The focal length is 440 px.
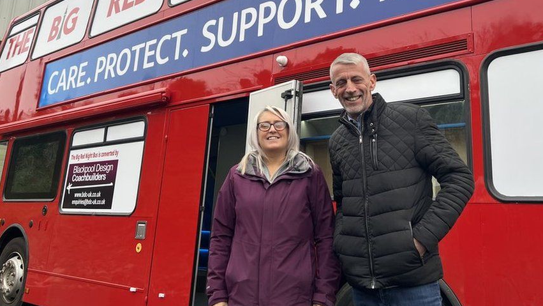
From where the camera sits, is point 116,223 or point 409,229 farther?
point 116,223

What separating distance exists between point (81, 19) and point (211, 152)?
2.35 meters

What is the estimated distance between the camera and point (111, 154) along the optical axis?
4449 mm

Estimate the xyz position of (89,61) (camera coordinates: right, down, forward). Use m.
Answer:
(-2.12, -1.07, 5.07)

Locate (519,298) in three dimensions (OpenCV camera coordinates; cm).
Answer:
(122, 71, 215)

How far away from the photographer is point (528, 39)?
2345mm

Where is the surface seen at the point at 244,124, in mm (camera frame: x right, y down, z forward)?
(-377, -395, 6141)

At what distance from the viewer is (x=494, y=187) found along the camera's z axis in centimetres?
230

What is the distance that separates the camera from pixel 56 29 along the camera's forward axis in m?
5.77

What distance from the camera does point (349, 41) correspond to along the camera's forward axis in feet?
10.1

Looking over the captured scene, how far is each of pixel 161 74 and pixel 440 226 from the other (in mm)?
3410

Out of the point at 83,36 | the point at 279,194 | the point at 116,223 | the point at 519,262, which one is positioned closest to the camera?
the point at 279,194

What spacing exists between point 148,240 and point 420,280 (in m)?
2.92

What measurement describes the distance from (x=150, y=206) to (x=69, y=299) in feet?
4.77

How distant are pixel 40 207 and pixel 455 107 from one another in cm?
462

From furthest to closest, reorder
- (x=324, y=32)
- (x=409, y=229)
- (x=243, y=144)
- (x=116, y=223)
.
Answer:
1. (x=243, y=144)
2. (x=116, y=223)
3. (x=324, y=32)
4. (x=409, y=229)

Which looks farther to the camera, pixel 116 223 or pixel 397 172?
pixel 116 223

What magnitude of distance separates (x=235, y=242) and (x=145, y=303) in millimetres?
2353

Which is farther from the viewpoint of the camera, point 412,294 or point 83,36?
point 83,36

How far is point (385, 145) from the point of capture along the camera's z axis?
63.9 inches

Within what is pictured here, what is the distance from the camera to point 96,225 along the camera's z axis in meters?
4.37

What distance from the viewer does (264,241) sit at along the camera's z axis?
1734 millimetres

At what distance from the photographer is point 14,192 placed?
551cm
